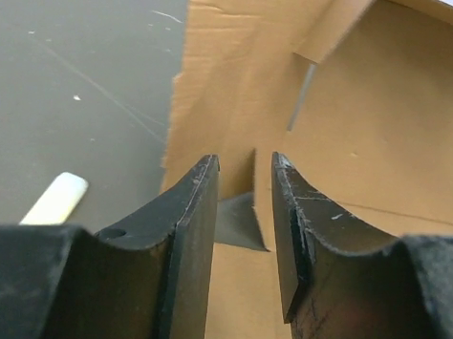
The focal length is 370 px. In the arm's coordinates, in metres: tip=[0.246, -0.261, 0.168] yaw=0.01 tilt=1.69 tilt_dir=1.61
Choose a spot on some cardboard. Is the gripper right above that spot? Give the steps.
Cardboard: at (415, 131)
Where the gripper would land: (184, 305)
Gap right in the picture ≈ 0.169 m
Gap up in the picture ≈ 0.127 m
Picture right, in the arm's axes = (cos(yaw), sin(yaw)) = (cos(0.01), sin(0.01)) = (1.000, 0.010)
Picture up, in the arm's axes = (-sin(yaw), cos(yaw)) = (-0.010, 1.000)
Move = gap right · picture right + gap up · picture up = 0.169 · (1.000, 0.010) + 0.127 · (-0.010, 1.000) = (0.168, 0.129) m
Target = tip + move = (0.246, -0.261) + (0.168, 0.129) = (0.414, -0.132) m
Length of the move = √(0.168² + 0.129²) = 0.212 m
Lined up (within 0.02 m)? 0.212 ≥ 0.02, so no
